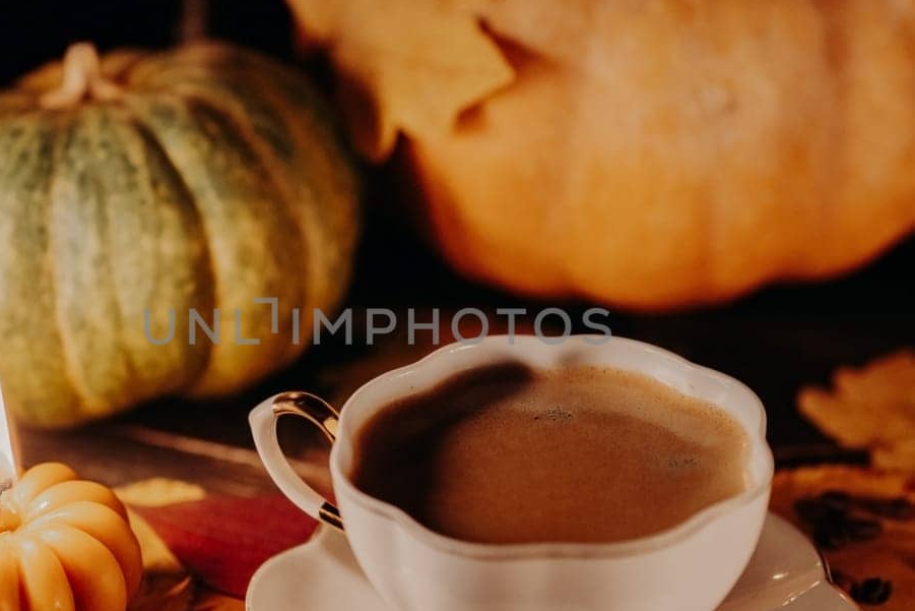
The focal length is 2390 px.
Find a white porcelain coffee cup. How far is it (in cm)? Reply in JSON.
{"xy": [537, 590], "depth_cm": 59.5}
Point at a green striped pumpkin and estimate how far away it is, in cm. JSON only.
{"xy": [113, 231], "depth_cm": 76.8}
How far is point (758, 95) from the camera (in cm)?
80.4
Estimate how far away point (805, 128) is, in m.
0.81
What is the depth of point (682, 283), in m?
0.84
